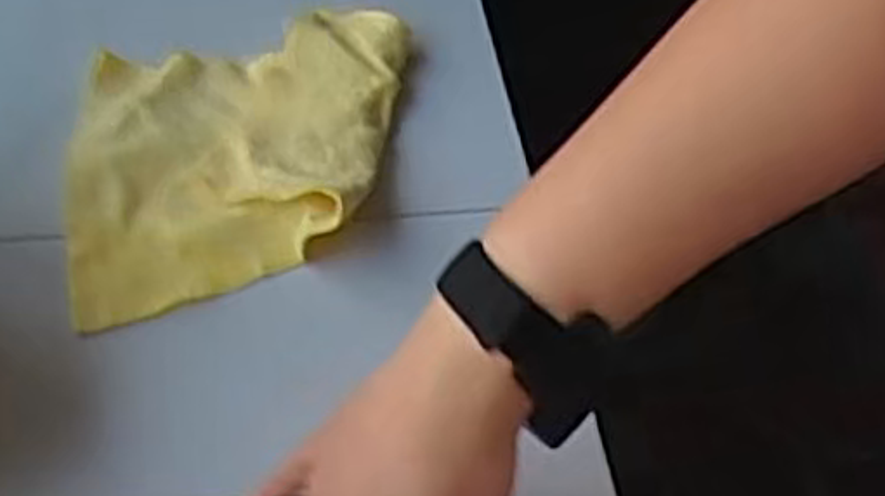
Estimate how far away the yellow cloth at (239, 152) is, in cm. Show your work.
Opposite edges: (65, 170), (383, 170)
True span ≈ 18.2 cm
Span in the image = 383 - 65 = 318 px
Focal length ≈ 1150 px
Distance = focal length × true span / span in the image = 1150 × 18.2 / 318 = 65.8 cm
